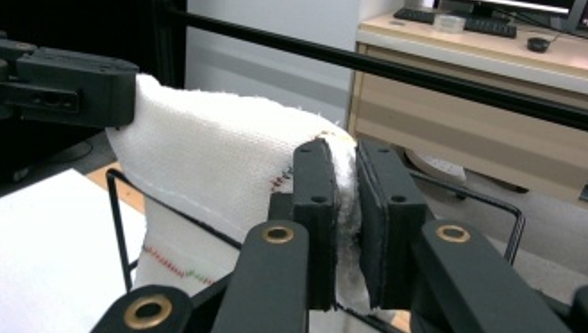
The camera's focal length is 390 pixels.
Is pixel (52, 224) or is pixel (211, 308) the farther one from the camera?
pixel (52, 224)
how far away is pixel (520, 111) from the camera in this shot
No need to be exact.
34 inches
Out of pixel (474, 43) and pixel (358, 226), which one is the farther away?
pixel (474, 43)
Depth of pixel (361, 90) from the viewer? No need to be exact.
57 inches
